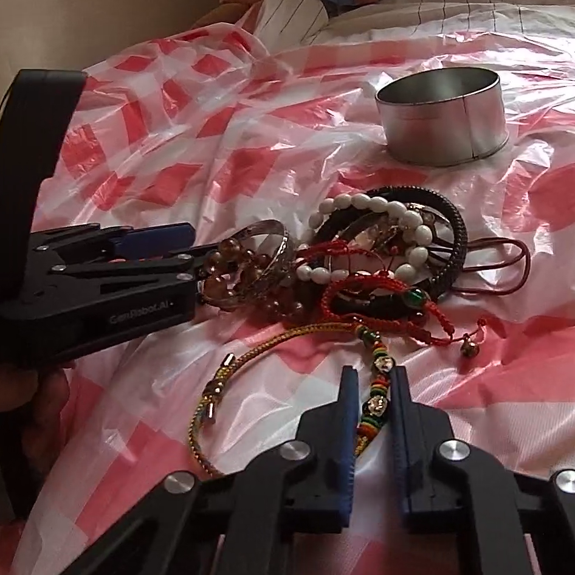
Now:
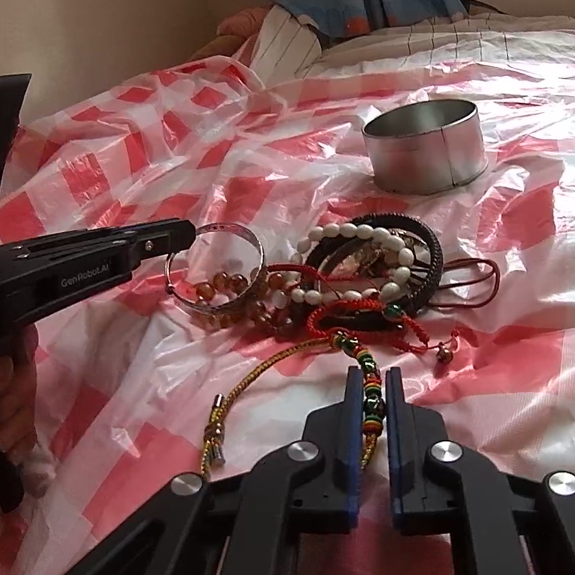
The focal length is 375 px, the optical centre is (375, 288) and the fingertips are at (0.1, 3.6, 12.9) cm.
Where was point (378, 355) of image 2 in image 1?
[396, 348]
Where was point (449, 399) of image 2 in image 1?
[478, 401]
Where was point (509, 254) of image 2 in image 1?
[537, 235]
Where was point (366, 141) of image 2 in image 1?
[380, 108]
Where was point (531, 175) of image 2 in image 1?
[556, 152]
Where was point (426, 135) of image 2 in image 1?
[447, 103]
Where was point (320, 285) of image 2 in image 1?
[330, 261]
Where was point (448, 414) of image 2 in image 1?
[478, 418]
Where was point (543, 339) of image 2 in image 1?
out of view
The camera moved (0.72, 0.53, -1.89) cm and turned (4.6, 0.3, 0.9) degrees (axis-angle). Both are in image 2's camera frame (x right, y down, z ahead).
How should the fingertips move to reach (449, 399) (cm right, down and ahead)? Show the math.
In image 1: (478, 401)
Lens distortion: small
Corrected for the turn = (478, 401) rotated by (-4.6, -0.3, -0.9) degrees = (481, 433)
Parallax in y = 433 − 399 = 34 px
Pixels from centre = 433 − 288 = 145 px
Depth = (focal length × move down − pixels from centre × move ahead) ÷ parallax = (375 × 0.53 − 145 × (-1.89)) ÷ 34 = (198.75 − (-274.05)) ÷ 34 = 472.8 ÷ 34 = 13.9 cm
Right of the camera ≈ 2.9 cm
Down from the camera ≈ 4.3 cm
Offset = (right, down, depth) − fingertips = (2.9, 4.3, 13.9) − (0.1, 3.6, 12.9) = (2.8, 0.7, 1.0) cm
Is that point where the fingertips would close? maybe
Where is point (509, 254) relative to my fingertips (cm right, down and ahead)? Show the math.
In image 1: (537, 235)
Lens distortion: too large to triangulate
Depth ≈ 19.7 cm
Right of the camera ≈ 7.4 cm
Down from the camera ≈ -1.8 cm
Offset = (right, down, depth) − fingertips = (7.4, -1.8, 19.7) − (0.1, 3.6, 12.9) = (7.3, -5.4, 6.8) cm
Is that point where the fingertips would close? no
